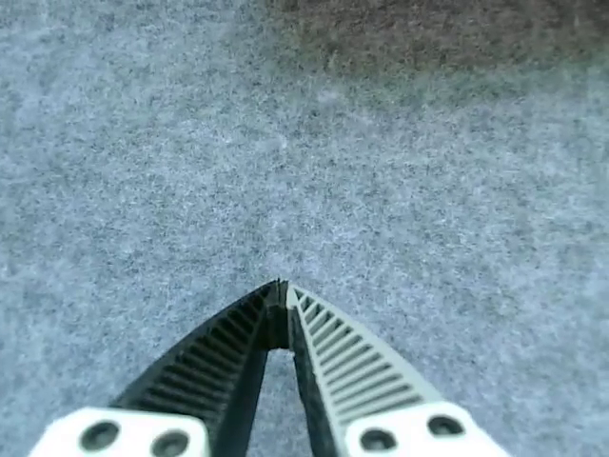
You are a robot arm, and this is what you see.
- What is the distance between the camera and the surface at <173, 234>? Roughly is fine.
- 6in
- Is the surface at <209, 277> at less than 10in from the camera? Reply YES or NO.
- YES
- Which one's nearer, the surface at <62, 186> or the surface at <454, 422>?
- the surface at <454, 422>
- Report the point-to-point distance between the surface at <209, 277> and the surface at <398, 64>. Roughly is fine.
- 4in
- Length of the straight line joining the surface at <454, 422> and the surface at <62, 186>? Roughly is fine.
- 5in
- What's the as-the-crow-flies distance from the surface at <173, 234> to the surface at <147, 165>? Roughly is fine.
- 1in
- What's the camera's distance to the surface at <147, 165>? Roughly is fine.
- 6in
